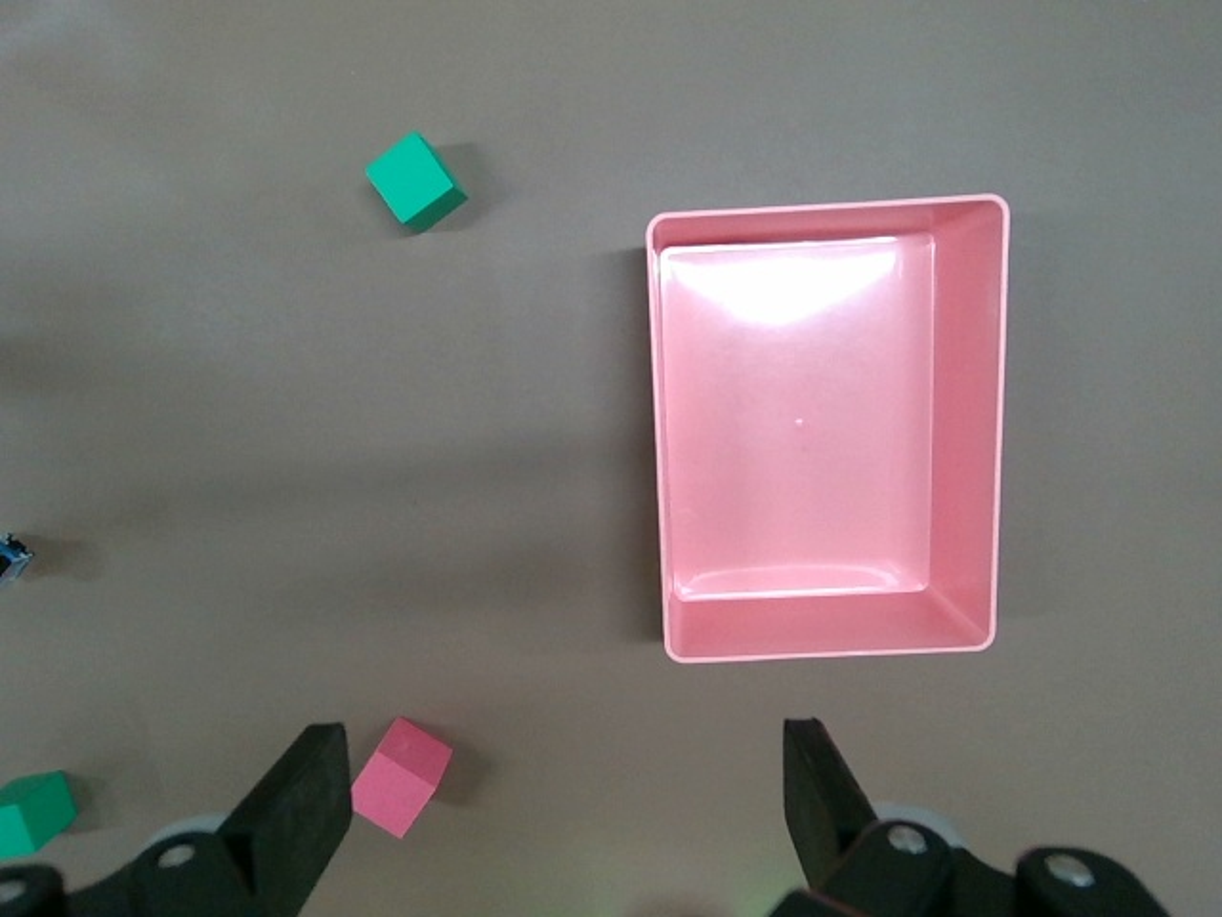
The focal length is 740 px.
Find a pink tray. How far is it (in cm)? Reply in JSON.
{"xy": [965, 430], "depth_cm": 55.4}
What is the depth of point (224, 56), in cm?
57.6
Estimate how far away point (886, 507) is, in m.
0.618
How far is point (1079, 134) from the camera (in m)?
0.561
